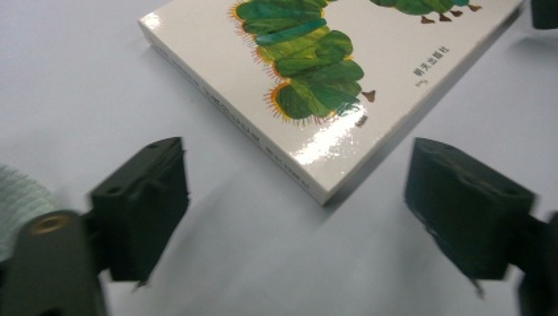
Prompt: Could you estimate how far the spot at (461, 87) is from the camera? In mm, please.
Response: About 142 millimetres.

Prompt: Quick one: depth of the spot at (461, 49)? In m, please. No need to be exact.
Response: Somewhere near 0.14 metres.

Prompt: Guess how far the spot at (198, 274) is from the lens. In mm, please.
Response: I'd say 105 millimetres.

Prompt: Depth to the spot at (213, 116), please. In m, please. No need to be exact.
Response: 0.14 metres from the camera.

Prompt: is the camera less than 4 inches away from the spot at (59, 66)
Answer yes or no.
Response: No

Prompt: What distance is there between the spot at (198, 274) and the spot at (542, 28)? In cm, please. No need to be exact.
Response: Estimated: 21 centimetres.

